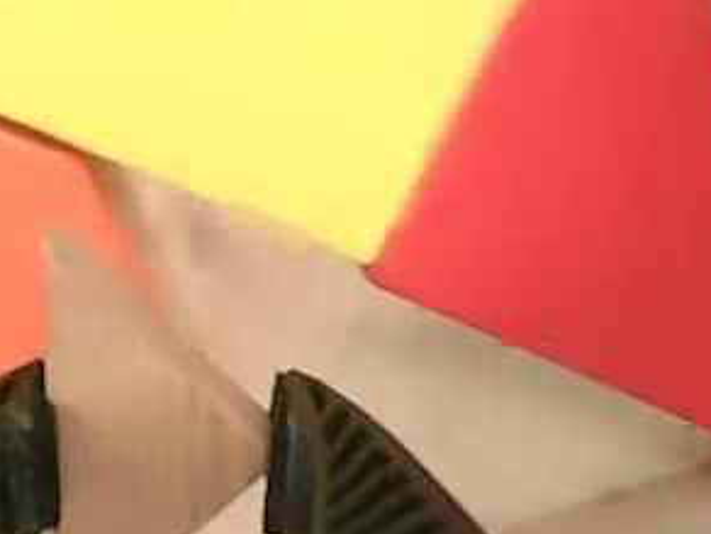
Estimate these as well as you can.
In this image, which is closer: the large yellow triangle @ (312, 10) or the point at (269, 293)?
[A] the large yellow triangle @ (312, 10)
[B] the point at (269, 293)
[A] the large yellow triangle @ (312, 10)

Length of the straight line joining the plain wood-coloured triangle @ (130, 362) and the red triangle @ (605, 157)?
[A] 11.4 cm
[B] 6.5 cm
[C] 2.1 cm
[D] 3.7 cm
[B] 6.5 cm

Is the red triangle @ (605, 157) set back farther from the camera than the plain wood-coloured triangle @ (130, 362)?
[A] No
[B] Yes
[B] Yes

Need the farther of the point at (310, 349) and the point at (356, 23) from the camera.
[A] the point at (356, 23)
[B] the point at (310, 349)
[B] the point at (310, 349)

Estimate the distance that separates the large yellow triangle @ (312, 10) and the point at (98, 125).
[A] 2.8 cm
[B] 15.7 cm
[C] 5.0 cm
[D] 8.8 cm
[A] 2.8 cm

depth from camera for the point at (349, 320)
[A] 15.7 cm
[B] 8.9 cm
[A] 15.7 cm

